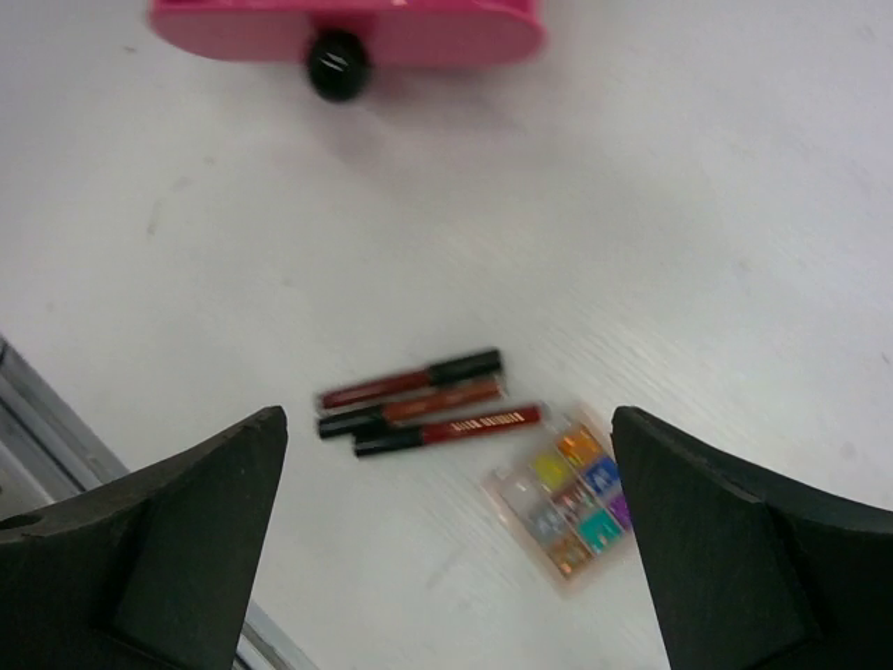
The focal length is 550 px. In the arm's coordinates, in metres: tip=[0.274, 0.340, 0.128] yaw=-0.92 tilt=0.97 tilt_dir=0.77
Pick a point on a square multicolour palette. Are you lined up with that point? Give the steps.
Square multicolour palette: at (569, 503)
Where the gripper would land, going straight down: (496, 413)
Offset right in the picture ≈ 0.035 m
Offset up in the picture ≈ -0.046 m
Picture right, in the arm's axes = (cos(yaw), sin(yaw)) = (cos(-0.92), sin(-0.92)) = (0.606, -0.796)
Picture up, in the arm's axes = (-sin(yaw), cos(yaw)) = (0.796, 0.606)
Move = offset right × picture right + offset up × picture up = 0.035 × (0.606, -0.796) + (-0.046) × (0.796, 0.606) = (-0.015, -0.056) m
Goal = tip + move = (0.274, 0.340) + (-0.015, -0.056) = (0.259, 0.284) m
Length of the move = √((-0.015)² + (-0.056)²) = 0.058 m
Lined up (within 0.02 m)? 0.058 ≥ 0.02, so no
